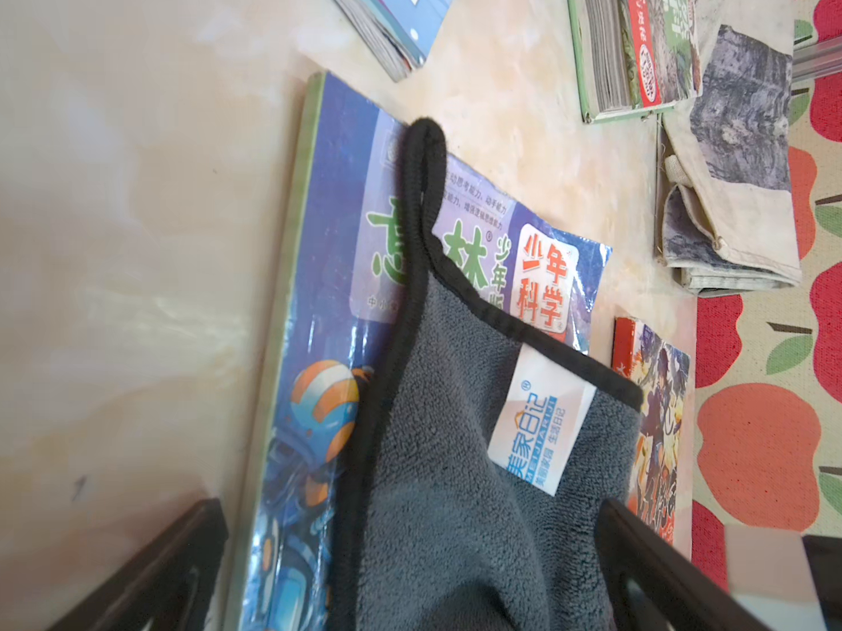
How much more must the gripper move forward for its fingers to be level with the book located at (532, 267)? Report lengths in millimeters. Roughly is fine. -> Approximately 116mm
what sideways move puts the gripper in line with the book located at (532, 267)? Report lengths in millimeters. Roughly is fine. -> Right: 62mm
If the hand keeps moving straight where it points, how far until the fingertips are level with the cloth located at (468, 560)? Report lengths in millimeters. Roughly is fine. -> Approximately 18mm
To grab the cloth located at (468, 560), do I steer left or right? -> Right
